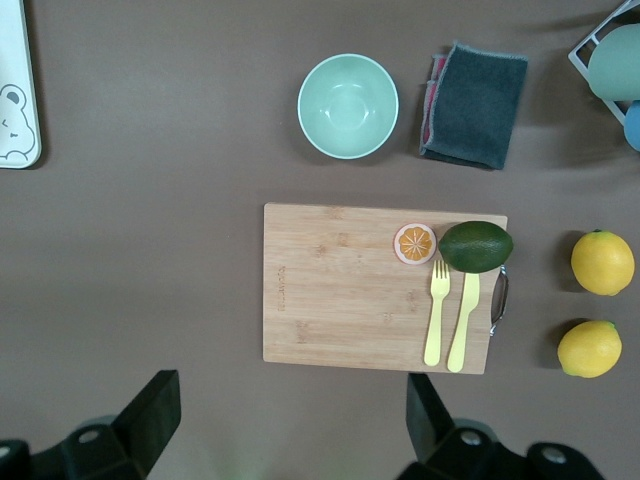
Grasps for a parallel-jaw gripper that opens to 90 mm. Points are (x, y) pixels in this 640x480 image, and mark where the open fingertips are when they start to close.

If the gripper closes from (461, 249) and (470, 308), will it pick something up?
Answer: No

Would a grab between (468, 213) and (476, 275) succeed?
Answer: Yes

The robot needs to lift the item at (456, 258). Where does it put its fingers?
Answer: [[471, 276], [472, 212]]

